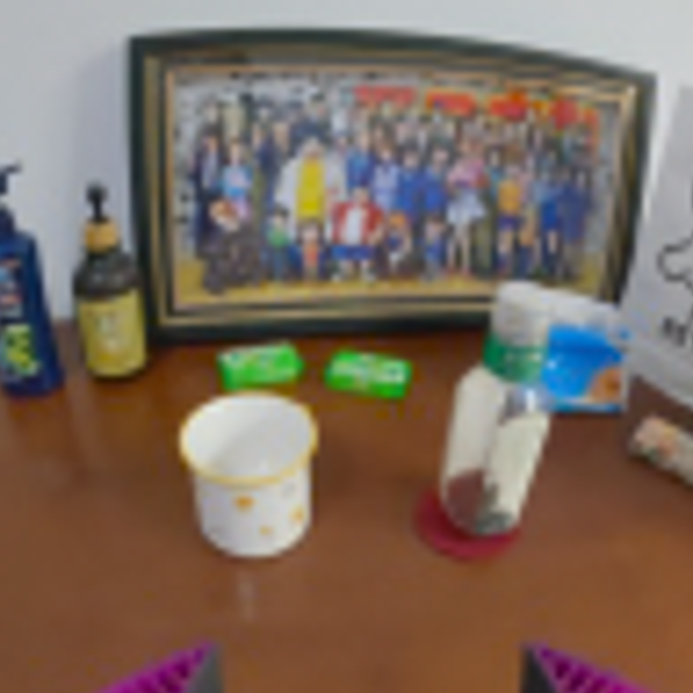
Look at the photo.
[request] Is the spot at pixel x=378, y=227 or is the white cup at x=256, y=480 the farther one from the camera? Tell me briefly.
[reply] Farther: the spot at pixel x=378, y=227
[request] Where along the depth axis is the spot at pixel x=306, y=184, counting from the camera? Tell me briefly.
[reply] Around 0.660 metres.
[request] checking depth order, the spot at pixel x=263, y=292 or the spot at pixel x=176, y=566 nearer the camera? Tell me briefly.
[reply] The spot at pixel x=176, y=566 is in front.
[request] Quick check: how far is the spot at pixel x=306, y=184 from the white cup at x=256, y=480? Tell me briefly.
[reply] Roughly 0.367 metres.
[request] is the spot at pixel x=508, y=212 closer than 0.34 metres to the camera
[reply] nope
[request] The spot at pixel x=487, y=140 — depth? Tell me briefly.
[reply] 0.676 metres.
